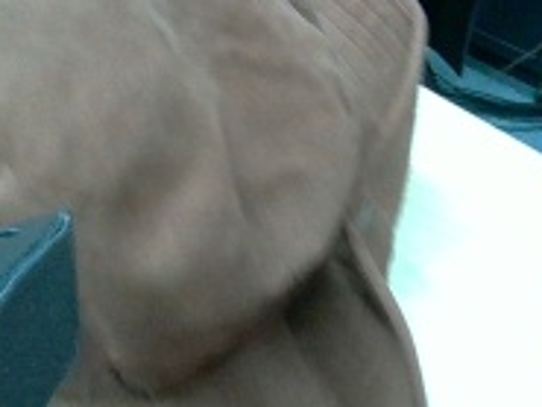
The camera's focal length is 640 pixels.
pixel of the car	Not visible.
the hat at <71, 147> camera distance	251 mm.
